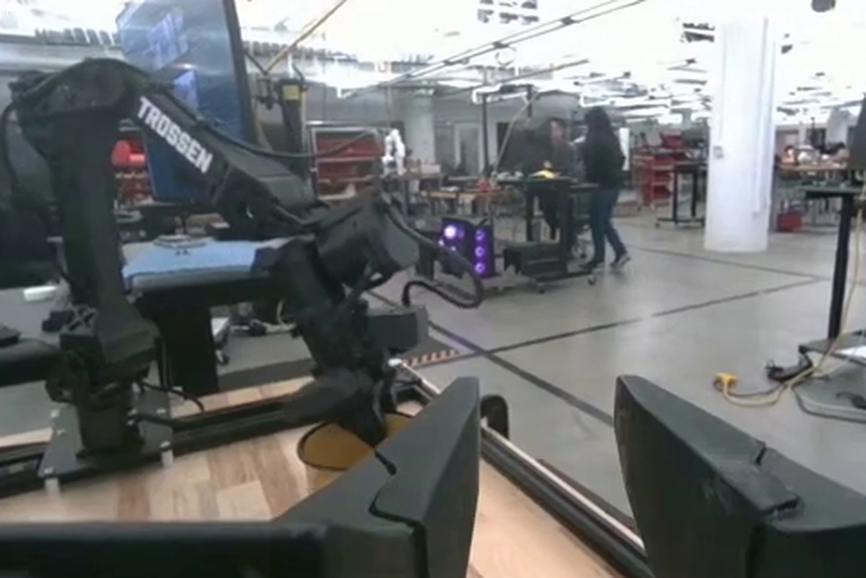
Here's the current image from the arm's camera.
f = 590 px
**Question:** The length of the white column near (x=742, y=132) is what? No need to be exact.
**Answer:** I'd say 2.2m.

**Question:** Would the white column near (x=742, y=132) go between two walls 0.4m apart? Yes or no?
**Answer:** no

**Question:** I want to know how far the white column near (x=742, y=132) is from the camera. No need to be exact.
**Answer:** Depth: 5.7m.

